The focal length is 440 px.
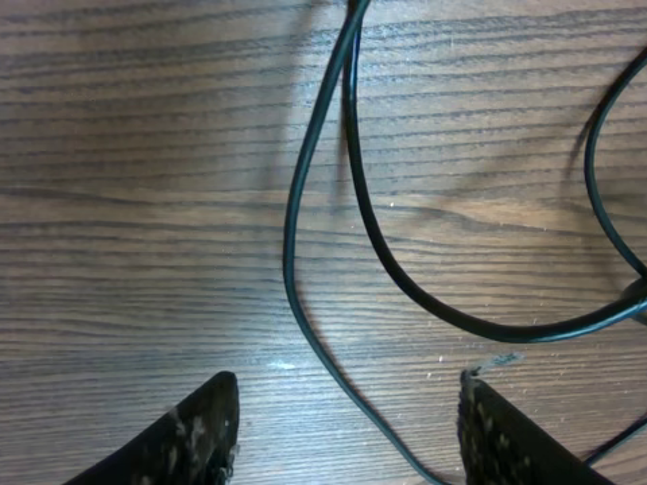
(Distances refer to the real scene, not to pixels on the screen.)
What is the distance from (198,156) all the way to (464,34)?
11.4 centimetres

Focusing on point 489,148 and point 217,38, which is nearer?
point 217,38

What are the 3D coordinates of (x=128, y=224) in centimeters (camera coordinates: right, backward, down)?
(-7.5, -17.5, -0.7)

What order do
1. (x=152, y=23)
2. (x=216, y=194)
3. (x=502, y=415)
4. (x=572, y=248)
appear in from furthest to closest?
(x=572, y=248)
(x=216, y=194)
(x=152, y=23)
(x=502, y=415)

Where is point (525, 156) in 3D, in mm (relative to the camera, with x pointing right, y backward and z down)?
(90, -189, -38)

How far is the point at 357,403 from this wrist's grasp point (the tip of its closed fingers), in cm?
13.2

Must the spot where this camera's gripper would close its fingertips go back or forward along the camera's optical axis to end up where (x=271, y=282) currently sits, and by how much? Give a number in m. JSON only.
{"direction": "forward", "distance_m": 0.097}

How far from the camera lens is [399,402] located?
0.737 feet

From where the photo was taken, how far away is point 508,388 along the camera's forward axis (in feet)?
0.766

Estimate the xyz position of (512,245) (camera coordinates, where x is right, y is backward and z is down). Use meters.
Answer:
(0.091, -0.203, 0.002)

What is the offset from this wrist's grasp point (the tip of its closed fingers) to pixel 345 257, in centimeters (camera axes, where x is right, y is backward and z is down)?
(0.4, -9.8, -2.7)

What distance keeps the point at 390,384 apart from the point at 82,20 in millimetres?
198

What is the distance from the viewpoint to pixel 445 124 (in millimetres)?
179

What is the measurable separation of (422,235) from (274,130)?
0.258ft

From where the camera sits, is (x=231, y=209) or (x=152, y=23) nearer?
(x=152, y=23)

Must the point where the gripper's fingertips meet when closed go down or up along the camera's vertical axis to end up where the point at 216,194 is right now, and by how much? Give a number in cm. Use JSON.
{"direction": "up", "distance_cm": 5.3}

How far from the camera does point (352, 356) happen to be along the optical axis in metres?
0.211

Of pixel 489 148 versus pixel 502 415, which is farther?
pixel 489 148

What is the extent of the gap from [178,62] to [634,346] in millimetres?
273

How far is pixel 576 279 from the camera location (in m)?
0.215

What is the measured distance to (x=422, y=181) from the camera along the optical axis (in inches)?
7.31

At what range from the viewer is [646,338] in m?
0.237

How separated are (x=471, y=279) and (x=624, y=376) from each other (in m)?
0.129

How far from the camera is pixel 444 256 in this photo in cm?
20.0

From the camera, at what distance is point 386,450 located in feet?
0.769

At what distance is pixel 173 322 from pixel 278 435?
0.264 ft

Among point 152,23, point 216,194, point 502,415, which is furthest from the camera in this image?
point 216,194
